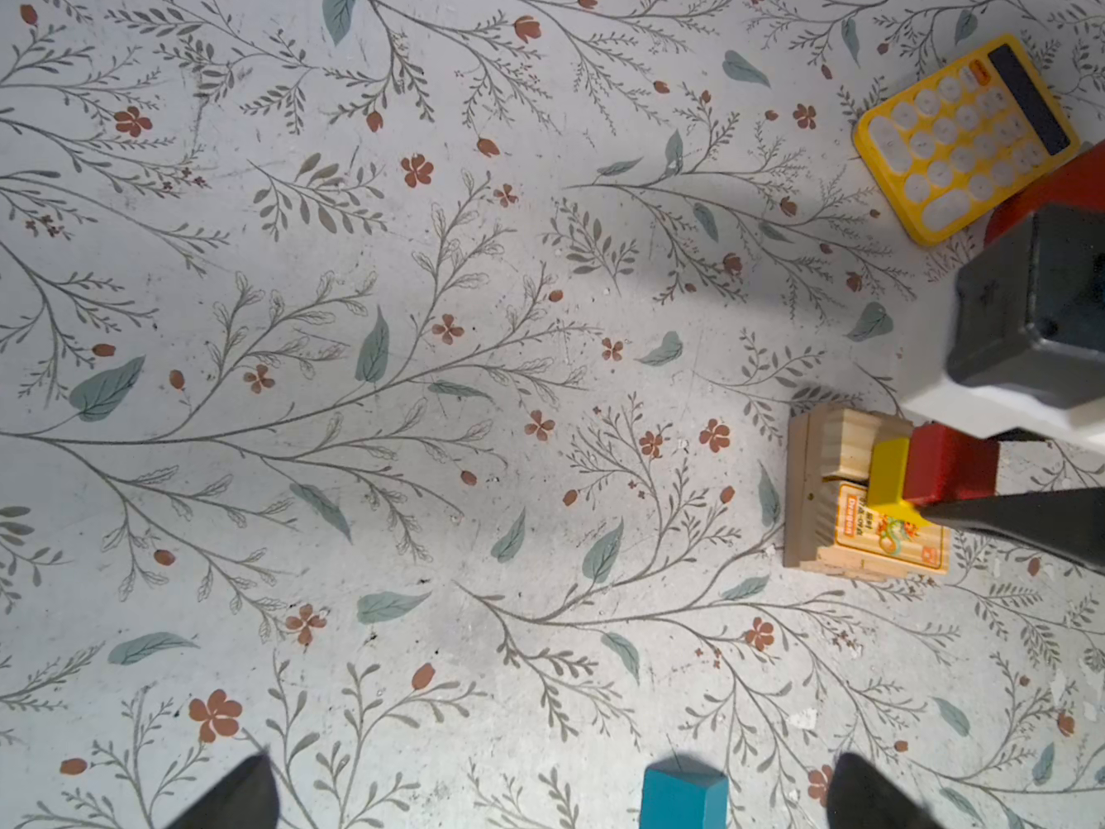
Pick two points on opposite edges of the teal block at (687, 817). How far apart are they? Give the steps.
Actual size ~ 3.8 cm
Opposite edges: (639, 814), (725, 821)
Size in pixels = sqrt((725 - 639)**2 + (821 - 814)**2) = 86 px
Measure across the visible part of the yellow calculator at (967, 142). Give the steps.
Actual size ~ 8.4 cm
Opposite edges: (927, 77), (1002, 199)
Size in pixels = sqrt((1002 - 927)**2 + (199 - 77)**2) = 143 px
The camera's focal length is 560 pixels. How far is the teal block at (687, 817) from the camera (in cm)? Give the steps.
Distance = focal length * actual size / size in pixels = 560 * 3.8 / 86 = 24.7 cm
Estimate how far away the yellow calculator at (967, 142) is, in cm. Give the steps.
Distance = focal length * actual size / size in pixels = 560 * 8.4 / 143 = 32.9 cm
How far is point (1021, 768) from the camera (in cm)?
29.7
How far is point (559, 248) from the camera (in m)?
0.291
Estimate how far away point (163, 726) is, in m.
0.222
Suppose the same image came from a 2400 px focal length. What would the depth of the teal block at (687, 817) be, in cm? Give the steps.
Distance = focal length * actual size / size in pixels = 2400 * 3.8 / 86 = 106.0 cm
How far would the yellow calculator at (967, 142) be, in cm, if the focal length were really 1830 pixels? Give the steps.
Distance = focal length * actual size / size in pixels = 1830 * 8.4 / 143 = 107.5 cm
